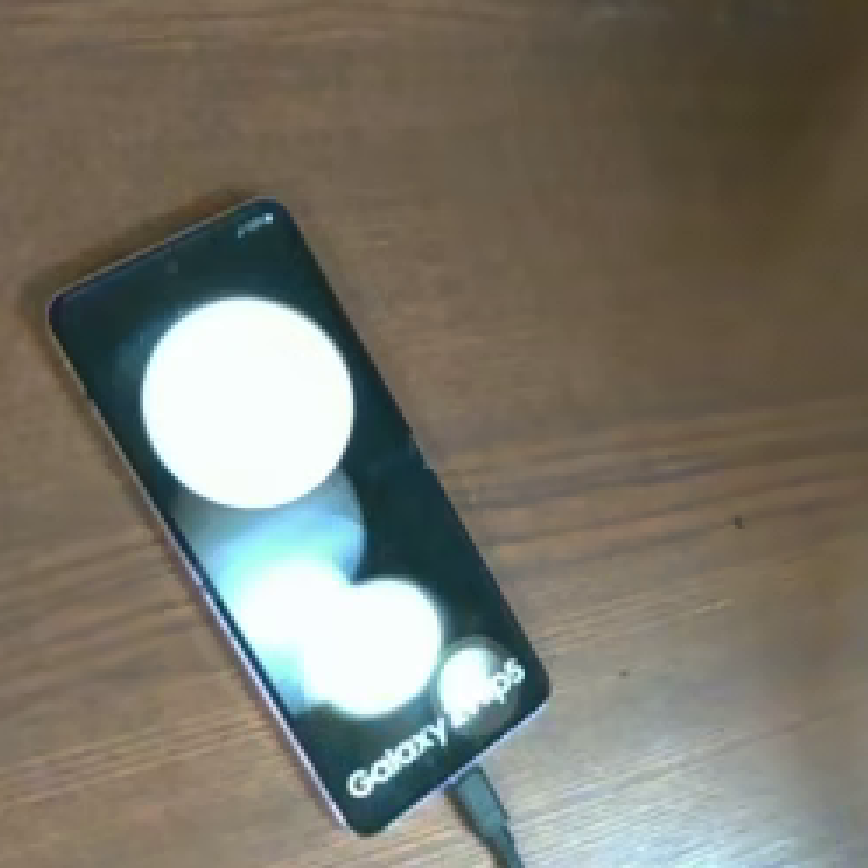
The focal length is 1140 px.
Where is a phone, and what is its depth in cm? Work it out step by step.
Pixel: (208, 341)
Endpoints: (157, 250), (453, 774)
Size in the image = √((453 - 157)² + (774 - 250)²) = 602 px
Physical size ≈ 16.4 cm
Depth = focal length × physical size / size in the image = 1140 × 16.4 / 602 = 31.1 cm
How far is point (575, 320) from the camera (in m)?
0.357
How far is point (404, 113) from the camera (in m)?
0.342
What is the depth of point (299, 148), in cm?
32.7
